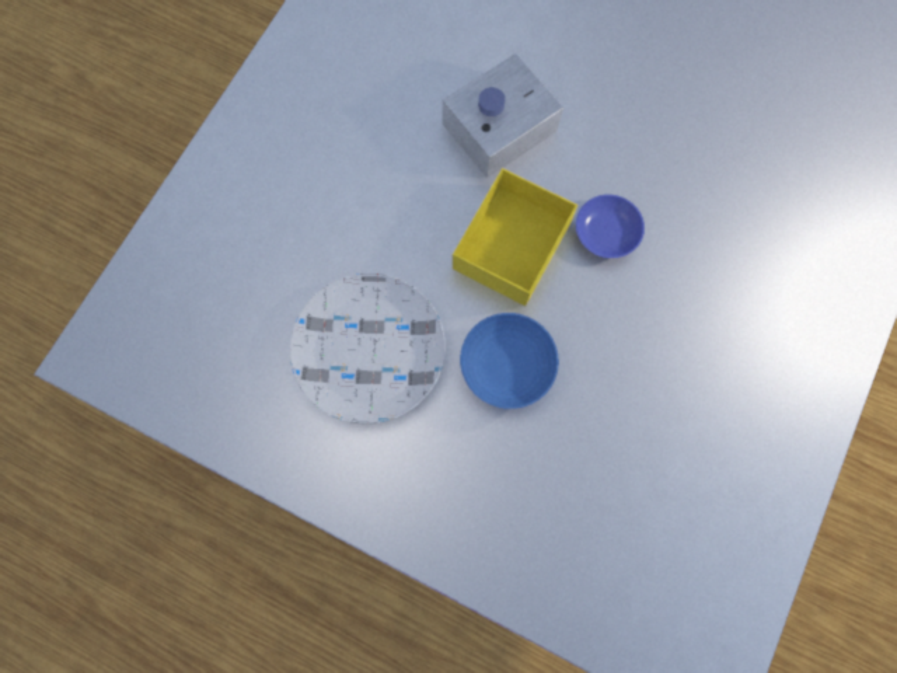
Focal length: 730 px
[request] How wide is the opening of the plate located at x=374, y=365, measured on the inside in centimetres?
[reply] 21.1
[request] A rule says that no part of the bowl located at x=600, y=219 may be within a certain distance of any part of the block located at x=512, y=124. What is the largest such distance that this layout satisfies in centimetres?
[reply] 12.4
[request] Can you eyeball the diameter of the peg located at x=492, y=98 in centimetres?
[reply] 3.8
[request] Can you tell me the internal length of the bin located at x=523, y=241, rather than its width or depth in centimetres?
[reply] 14.5
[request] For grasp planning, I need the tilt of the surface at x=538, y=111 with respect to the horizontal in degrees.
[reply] 0
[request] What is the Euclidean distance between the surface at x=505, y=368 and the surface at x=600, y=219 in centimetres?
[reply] 26.8
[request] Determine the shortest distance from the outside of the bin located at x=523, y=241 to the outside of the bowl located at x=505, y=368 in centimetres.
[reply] 2.4
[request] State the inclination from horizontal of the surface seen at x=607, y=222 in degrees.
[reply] 1
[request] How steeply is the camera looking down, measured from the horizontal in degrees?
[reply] 75
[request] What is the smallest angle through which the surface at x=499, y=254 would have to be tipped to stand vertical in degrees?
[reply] 90
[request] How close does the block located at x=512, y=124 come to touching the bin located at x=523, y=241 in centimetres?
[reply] 2.1
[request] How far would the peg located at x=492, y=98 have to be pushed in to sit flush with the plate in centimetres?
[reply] 1.5
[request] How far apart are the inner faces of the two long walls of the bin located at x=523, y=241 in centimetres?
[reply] 11.5
